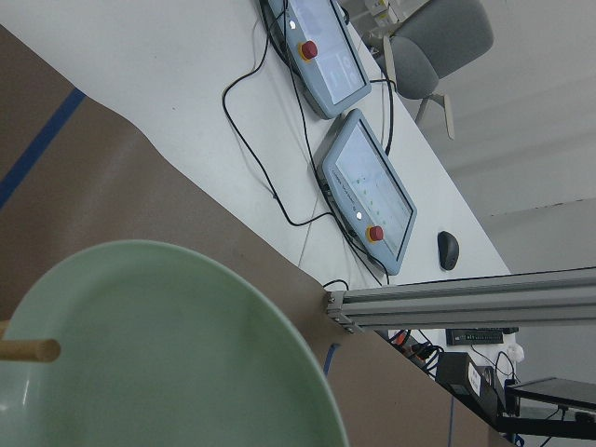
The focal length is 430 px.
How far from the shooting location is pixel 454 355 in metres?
1.026

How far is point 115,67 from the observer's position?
0.502 metres

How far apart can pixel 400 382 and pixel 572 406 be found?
473 mm

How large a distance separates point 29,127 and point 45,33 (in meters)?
0.185

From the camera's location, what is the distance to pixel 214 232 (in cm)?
44.1

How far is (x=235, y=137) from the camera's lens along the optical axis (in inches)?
24.98

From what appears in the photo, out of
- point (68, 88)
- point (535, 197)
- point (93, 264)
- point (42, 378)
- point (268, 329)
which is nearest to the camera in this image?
point (268, 329)

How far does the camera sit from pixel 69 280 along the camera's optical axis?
197mm

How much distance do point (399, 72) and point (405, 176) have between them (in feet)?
2.574

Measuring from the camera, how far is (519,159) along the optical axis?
231.8 centimetres

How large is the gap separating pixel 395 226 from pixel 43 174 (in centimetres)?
71.5

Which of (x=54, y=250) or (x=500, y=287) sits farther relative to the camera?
(x=500, y=287)

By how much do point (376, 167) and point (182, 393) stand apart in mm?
763

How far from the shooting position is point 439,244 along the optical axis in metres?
1.161

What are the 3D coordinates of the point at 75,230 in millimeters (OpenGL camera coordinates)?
(-173, -4, -336)

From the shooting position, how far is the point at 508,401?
1314 millimetres

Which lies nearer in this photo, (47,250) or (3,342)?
(3,342)

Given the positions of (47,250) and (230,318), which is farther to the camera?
(47,250)

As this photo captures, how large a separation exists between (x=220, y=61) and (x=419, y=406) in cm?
62.6

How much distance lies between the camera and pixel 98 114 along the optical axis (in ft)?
1.202

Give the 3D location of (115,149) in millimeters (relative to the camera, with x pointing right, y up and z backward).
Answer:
(-158, 66, -373)

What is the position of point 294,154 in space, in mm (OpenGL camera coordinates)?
(-6, 121, -736)

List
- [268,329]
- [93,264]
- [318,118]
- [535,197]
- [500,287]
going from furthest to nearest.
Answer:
[535,197] > [318,118] > [500,287] > [93,264] > [268,329]
